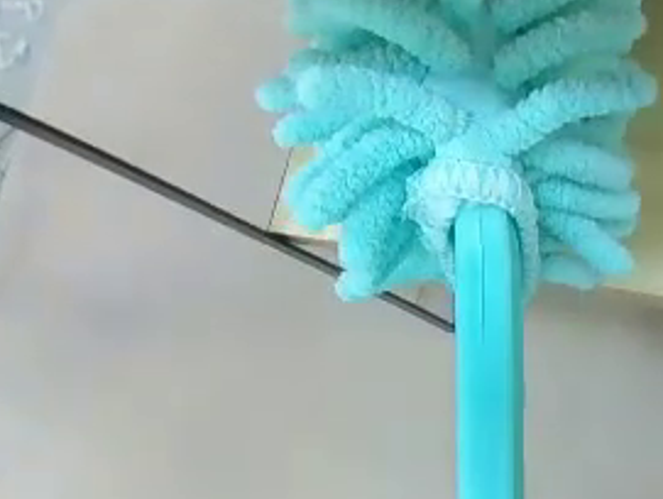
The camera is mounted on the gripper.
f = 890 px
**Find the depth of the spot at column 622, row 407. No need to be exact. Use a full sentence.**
The depth of the spot at column 622, row 407 is 0.38 m.

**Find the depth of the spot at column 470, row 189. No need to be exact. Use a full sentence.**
The depth of the spot at column 470, row 189 is 0.12 m.

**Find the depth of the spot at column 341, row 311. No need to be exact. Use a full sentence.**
The depth of the spot at column 341, row 311 is 0.47 m.

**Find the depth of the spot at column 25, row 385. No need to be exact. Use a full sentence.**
The depth of the spot at column 25, row 385 is 0.58 m.

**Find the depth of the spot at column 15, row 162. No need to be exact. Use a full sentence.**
The depth of the spot at column 15, row 162 is 0.65 m.

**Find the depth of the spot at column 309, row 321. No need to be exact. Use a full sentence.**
The depth of the spot at column 309, row 321 is 0.48 m.

